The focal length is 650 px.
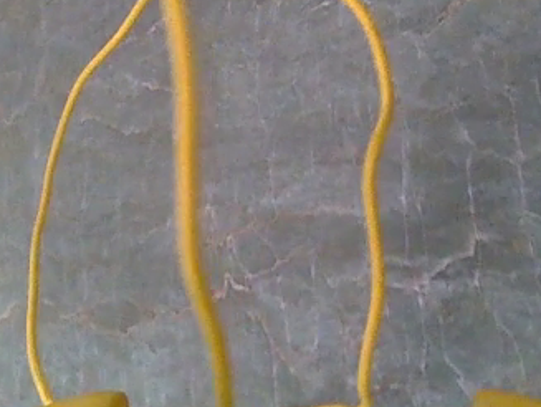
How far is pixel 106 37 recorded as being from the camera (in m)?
0.32

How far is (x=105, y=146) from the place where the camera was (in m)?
0.32

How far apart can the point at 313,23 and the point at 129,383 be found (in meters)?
0.18

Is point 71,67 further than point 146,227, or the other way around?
point 71,67

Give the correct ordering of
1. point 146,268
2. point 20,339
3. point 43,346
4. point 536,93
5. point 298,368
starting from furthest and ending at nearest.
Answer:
point 20,339
point 43,346
point 146,268
point 298,368
point 536,93

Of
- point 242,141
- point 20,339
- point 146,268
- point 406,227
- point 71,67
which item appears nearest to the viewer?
point 406,227

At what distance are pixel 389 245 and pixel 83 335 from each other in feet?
0.67

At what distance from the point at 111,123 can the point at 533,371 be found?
0.23 meters

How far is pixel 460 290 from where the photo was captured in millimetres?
168

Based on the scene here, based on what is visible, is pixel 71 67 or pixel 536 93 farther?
pixel 71 67

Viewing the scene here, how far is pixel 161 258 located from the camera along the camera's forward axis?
0.28 metres

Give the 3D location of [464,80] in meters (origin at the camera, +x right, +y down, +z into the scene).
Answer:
(0.051, -0.033, 0.167)

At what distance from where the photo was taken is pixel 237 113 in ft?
0.79

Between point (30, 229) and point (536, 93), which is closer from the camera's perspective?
point (536, 93)

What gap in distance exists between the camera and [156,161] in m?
0.28

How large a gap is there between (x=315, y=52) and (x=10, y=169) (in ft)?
0.90

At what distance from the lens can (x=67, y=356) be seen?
0.35m

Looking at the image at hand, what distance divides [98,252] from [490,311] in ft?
0.70

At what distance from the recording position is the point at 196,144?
0.853 ft

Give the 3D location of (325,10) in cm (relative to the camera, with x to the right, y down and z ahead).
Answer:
(1.8, -6.2, 20.6)

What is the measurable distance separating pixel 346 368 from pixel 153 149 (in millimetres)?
135

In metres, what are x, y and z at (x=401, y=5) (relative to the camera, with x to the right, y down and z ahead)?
(0.038, -0.057, 0.183)

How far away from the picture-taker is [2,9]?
431 mm
